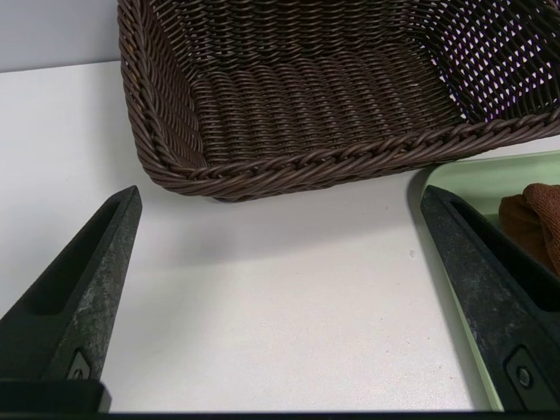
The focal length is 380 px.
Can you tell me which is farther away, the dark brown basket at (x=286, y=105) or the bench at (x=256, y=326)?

dark brown basket

